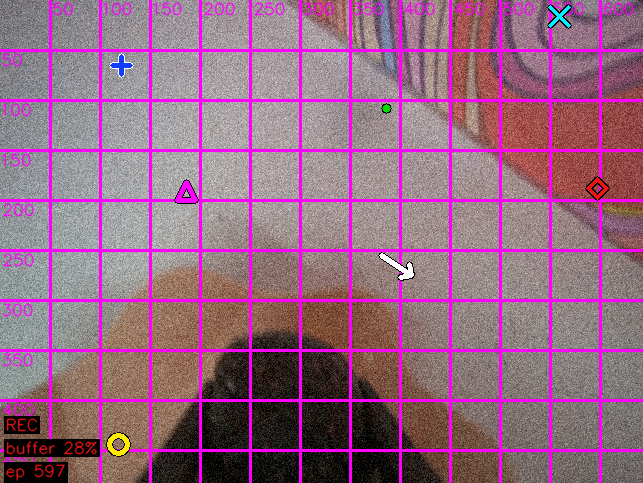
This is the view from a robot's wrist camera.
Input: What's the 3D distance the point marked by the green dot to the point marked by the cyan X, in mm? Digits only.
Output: 144
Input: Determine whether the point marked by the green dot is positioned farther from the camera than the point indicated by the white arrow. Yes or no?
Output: yes
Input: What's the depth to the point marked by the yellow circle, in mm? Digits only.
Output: 129
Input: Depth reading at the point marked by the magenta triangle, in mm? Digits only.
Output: 195
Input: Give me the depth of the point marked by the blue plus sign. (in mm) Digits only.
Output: 203
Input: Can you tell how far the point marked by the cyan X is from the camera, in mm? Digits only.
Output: 257
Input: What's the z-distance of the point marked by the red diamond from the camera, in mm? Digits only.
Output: 351
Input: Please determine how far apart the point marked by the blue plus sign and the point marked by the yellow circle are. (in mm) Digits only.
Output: 257
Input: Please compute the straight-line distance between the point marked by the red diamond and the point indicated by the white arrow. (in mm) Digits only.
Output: 267
